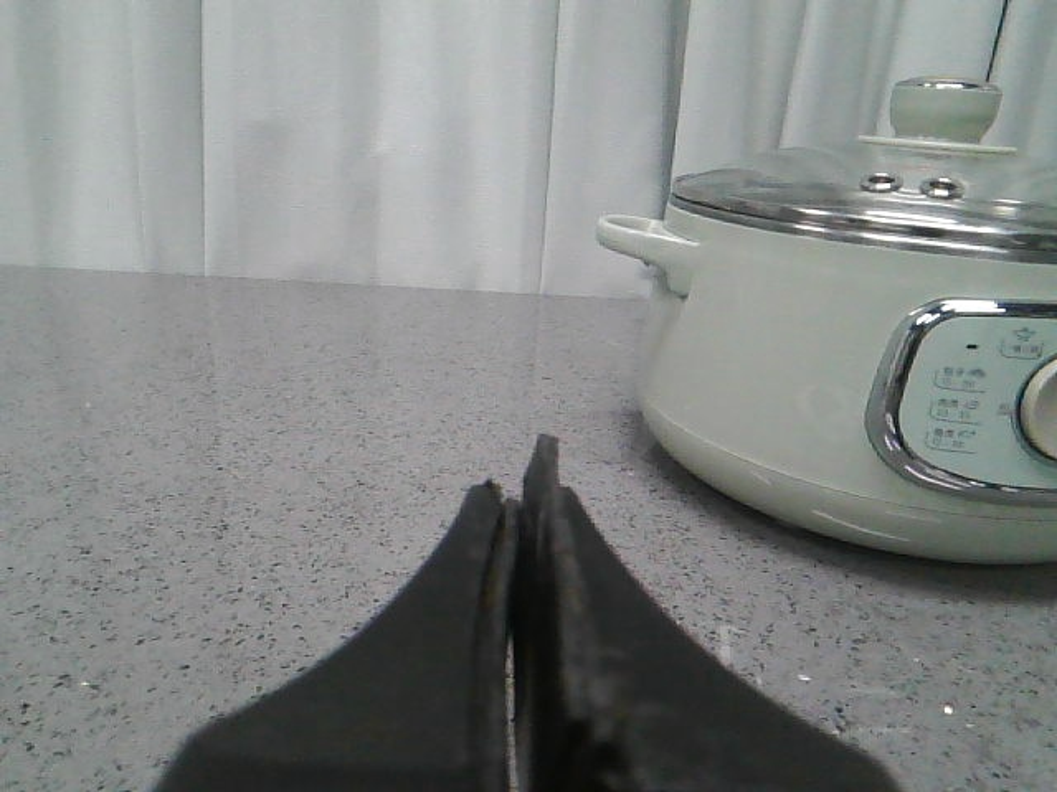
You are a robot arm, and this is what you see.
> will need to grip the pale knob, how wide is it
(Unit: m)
0.027
